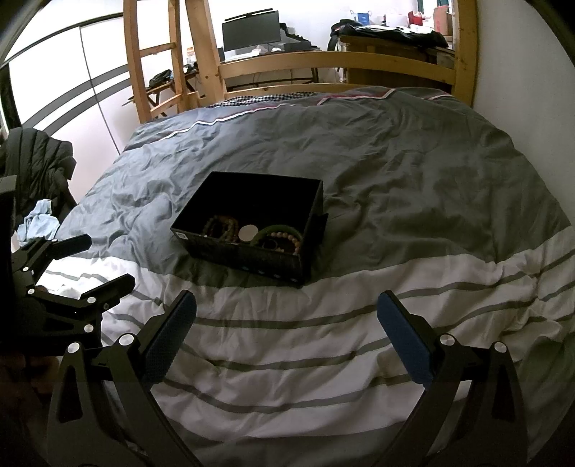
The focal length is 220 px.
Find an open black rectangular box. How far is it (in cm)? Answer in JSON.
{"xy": [312, 212], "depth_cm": 23.8}
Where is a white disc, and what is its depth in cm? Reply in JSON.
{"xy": [248, 232], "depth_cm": 31.0}
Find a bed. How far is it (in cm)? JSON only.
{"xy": [395, 172], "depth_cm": 33.2}
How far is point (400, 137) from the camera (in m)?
0.41
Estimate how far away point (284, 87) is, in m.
0.75
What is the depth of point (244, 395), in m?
0.18
